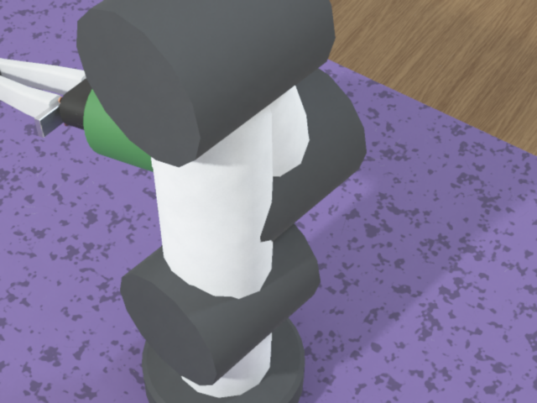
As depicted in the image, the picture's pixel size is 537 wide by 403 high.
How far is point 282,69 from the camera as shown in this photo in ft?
1.973

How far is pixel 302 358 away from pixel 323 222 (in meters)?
0.170

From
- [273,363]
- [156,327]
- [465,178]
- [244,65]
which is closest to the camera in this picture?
[244,65]

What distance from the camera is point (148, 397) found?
0.876 m

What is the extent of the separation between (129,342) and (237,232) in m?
0.264

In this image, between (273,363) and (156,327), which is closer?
(156,327)

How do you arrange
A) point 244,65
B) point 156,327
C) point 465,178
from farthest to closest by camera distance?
point 465,178 → point 156,327 → point 244,65

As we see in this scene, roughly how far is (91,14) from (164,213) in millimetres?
166

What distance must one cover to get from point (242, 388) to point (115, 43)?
355mm

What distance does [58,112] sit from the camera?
0.832 metres

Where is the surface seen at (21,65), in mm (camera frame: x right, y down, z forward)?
(-199, -109, 882)

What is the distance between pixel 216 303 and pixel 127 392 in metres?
0.190

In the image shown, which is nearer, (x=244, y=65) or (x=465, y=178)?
(x=244, y=65)

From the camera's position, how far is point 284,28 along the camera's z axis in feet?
1.943

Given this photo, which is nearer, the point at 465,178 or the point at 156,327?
the point at 156,327

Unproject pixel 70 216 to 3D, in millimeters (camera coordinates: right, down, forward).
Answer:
(-182, 14, 1008)

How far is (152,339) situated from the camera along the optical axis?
80.8 centimetres

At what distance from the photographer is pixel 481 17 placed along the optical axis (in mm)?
2153

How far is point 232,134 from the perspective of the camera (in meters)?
0.628

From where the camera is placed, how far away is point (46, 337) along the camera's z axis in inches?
36.38

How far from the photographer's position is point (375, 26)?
2132 millimetres

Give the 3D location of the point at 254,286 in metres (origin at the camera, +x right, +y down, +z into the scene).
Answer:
(-0.010, 0.059, 0.754)

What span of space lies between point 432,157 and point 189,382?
1.158ft
